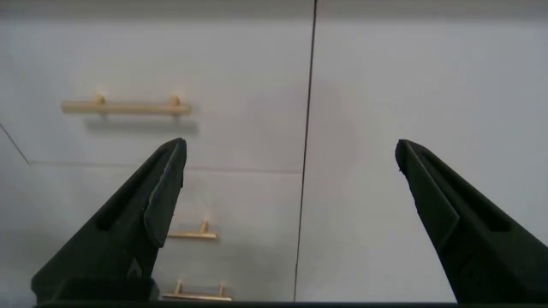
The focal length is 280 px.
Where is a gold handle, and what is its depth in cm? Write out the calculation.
Location: (174, 108)
Endpoints: (62, 104), (189, 105)
Apparent size = sqrt((189 - 62)^2 + (105 - 104)^2) = 127 px
Actual size: about 14.1 cm
Distance from the camera = focal length * actual size / apparent size = 280 * 14.1 / 127 = 31.1 cm
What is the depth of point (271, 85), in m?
0.296
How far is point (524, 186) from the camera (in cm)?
38.6
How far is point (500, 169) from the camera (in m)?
0.364
